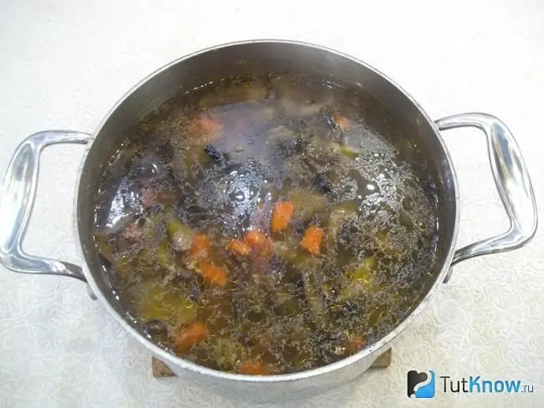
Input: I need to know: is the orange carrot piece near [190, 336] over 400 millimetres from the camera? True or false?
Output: true
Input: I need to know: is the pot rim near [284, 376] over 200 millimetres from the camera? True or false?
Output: true
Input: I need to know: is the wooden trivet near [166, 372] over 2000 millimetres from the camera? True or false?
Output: false
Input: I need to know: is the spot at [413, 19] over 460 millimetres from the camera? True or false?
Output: true
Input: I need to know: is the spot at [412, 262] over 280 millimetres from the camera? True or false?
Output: true
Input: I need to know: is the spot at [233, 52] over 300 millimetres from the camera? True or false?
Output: true
